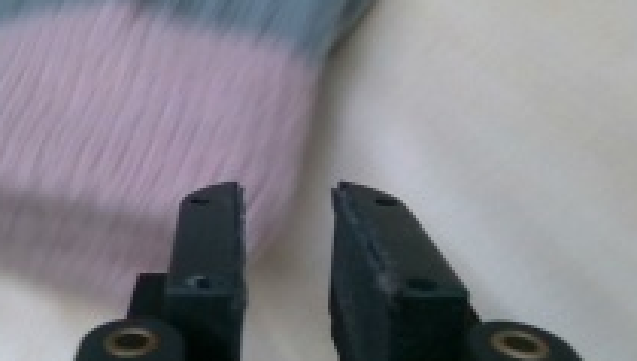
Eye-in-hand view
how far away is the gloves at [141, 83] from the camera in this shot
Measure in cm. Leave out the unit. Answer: 15.9
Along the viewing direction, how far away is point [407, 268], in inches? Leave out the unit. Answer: 3.2
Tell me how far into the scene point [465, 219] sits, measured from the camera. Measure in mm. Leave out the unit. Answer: 156
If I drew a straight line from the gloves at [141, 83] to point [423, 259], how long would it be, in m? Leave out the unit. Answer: 0.100
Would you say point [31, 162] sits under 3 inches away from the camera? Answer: No.
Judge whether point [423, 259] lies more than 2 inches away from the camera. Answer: Yes.
